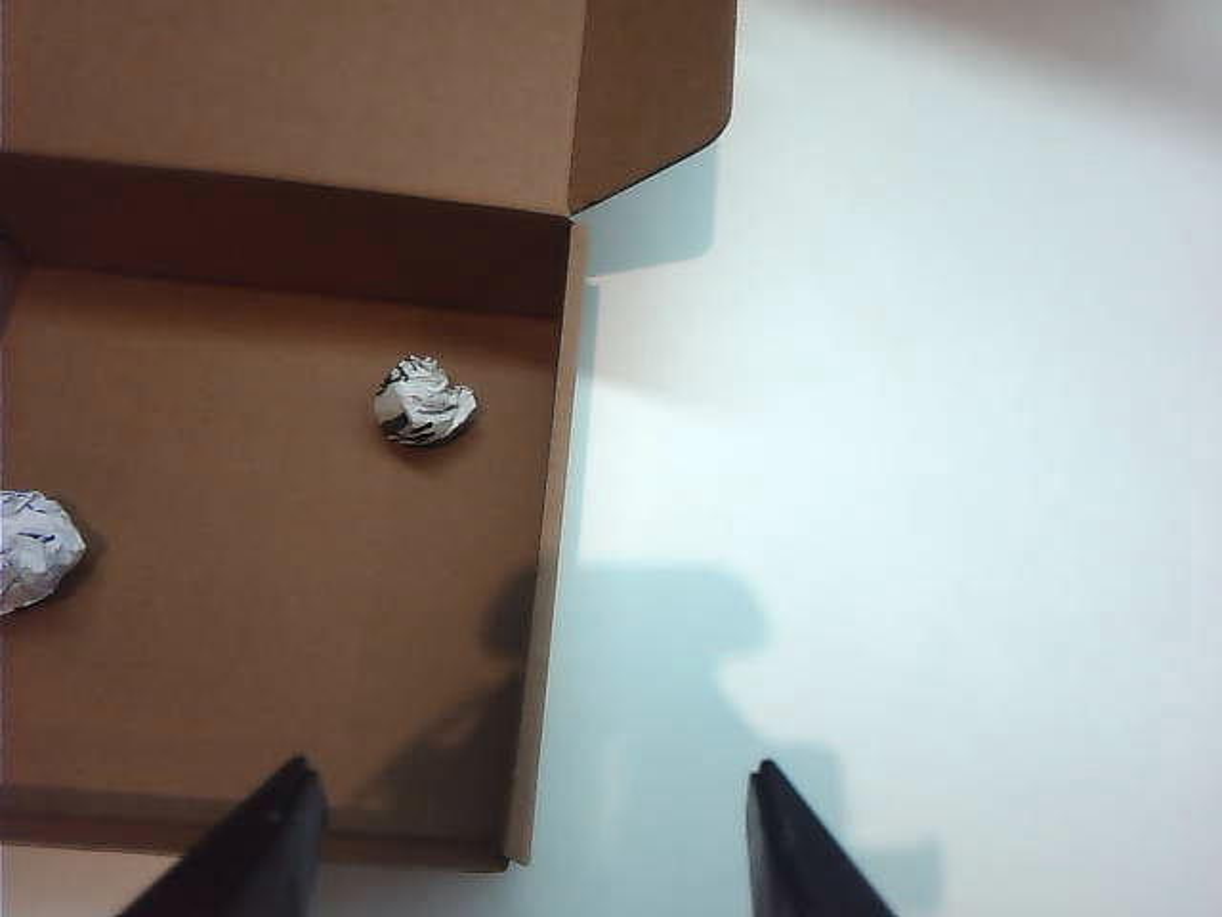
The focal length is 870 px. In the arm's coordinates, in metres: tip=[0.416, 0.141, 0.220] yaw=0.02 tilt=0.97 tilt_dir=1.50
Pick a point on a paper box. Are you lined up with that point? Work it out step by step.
Paper box: at (270, 199)
Where the gripper would land if lowered straight down: (523, 816)
Gap right in the image ≈ -0.090 m
Gap up in the image ≈ 0.178 m
Image right, in the arm's axes = (cos(yaw), sin(yaw)) = (cos(0.02), sin(0.02)) = (1.000, 0.020)
Image up, in the arm's axes = (-sin(yaw), cos(yaw)) = (-0.020, 1.000)
Move = gap right × image right + gap up × image up = -0.090 × (1.000, 0.020) + 0.178 × (-0.020, 1.000) = (-0.094, 0.176) m
Target = tip + move = (0.416, 0.141) + (-0.094, 0.176) = (0.322, 0.317) m
Distance to move = √((-0.094)² + 0.176²) = 0.200 m
Lined up (within 0.02 m)? 0.200 ≥ 0.02, so no
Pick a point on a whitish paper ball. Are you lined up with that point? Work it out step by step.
Whitish paper ball: at (44, 545)
Where the gripper would land if lowered straight down: (523, 816)
Gap right in the image ≈ -0.147 m
Gap up in the image ≈ 0.072 m
Image right, in the arm's axes = (cos(yaw), sin(yaw)) = (cos(0.02), sin(0.02)) = (1.000, 0.020)
Image up, in the arm's axes = (-sin(yaw), cos(yaw)) = (-0.020, 1.000)
Move = gap right × image right + gap up × image up = -0.147 × (1.000, 0.020) + 0.072 × (-0.020, 1.000) = (-0.148, 0.069) m
Target = tip + move = (0.416, 0.141) + (-0.148, 0.069) = (0.268, 0.210) m
Distance to move = √((-0.148)² + 0.069²) = 0.163 m
Lined up (within 0.02 m)? 0.163 ≥ 0.02, so no
